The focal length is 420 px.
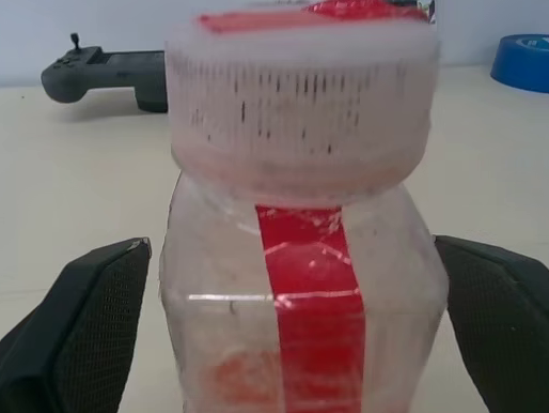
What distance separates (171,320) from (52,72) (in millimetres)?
418

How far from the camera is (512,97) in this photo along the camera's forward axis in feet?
1.702

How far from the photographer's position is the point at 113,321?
0.247 ft

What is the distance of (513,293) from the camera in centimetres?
7.1

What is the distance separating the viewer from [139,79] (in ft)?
1.396

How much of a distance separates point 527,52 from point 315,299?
58.2 centimetres

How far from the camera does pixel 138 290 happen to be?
90 mm

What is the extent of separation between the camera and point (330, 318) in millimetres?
67

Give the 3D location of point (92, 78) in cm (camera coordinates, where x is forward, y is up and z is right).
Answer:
(41.7, 12.8, -18.2)

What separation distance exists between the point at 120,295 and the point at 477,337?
6.9cm

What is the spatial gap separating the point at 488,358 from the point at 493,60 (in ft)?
2.179

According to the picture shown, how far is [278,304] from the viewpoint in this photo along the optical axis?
67 millimetres

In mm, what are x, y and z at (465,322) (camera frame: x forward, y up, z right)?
(86, -23, 38)

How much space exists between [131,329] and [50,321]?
1.00 inches

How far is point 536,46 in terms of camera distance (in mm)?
565

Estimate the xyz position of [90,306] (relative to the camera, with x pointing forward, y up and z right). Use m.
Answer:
(0.066, -0.016, -0.029)

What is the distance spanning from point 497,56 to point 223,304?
2.022ft

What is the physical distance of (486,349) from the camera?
0.078 metres
